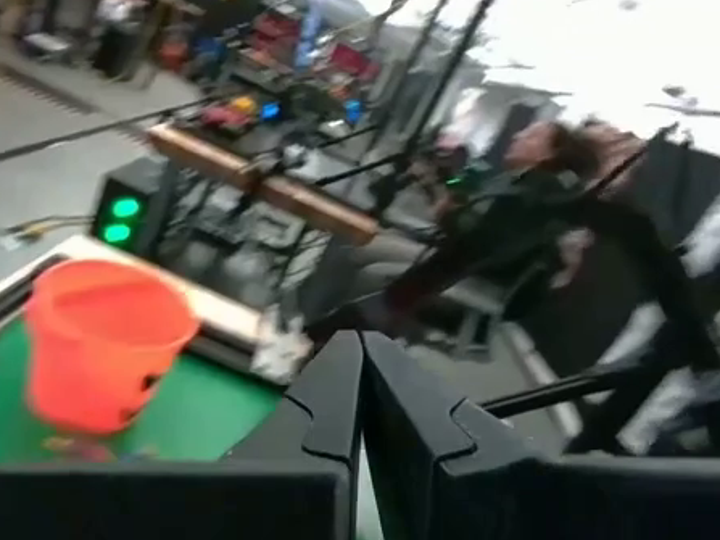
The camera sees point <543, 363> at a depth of 373.5 centimeters.
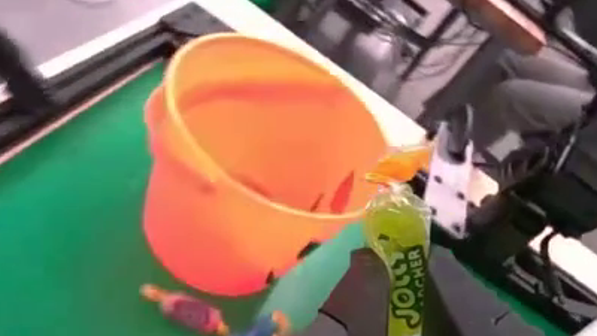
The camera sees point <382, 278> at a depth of 8.7 centimeters.
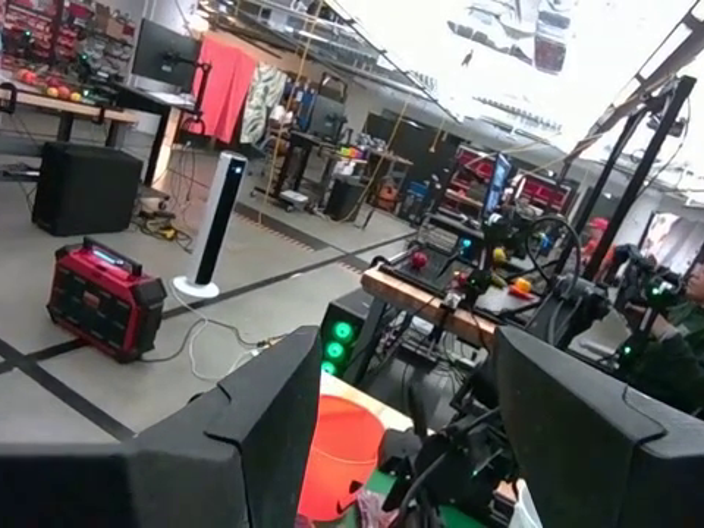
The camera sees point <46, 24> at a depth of 350.7 centimeters.
